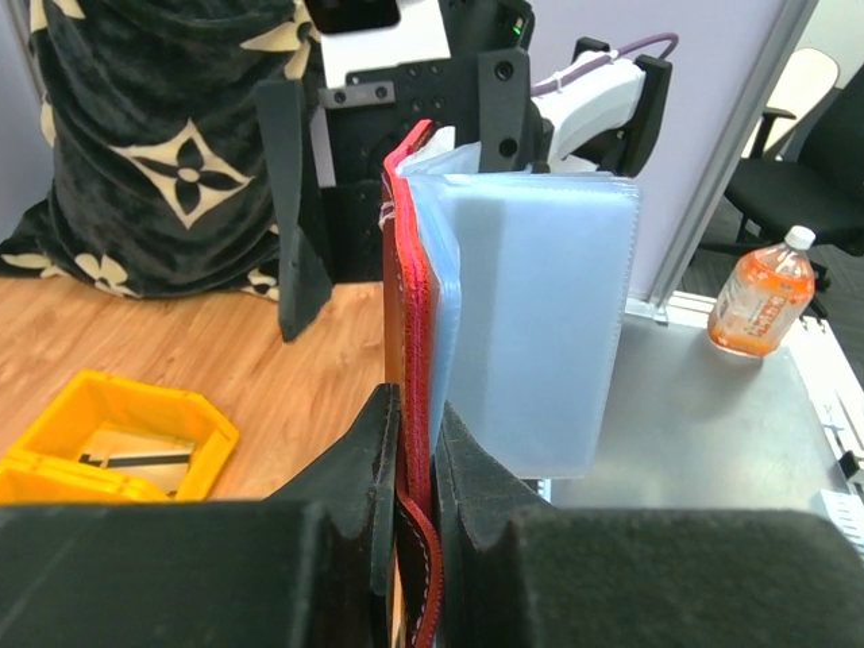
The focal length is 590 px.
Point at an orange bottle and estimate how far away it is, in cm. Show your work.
Pixel: (767, 290)
Opposite edges: (728, 350), (808, 229)
Apparent size = sqrt((808 - 728)^2 + (350 - 229)^2) = 145 px
Real size ≈ 20.0 cm
Depth = focal length * real size / apparent size = 590 * 20.0 / 145 = 81.4 cm
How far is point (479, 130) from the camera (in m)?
0.241
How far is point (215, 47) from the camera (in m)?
0.616
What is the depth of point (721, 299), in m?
0.871
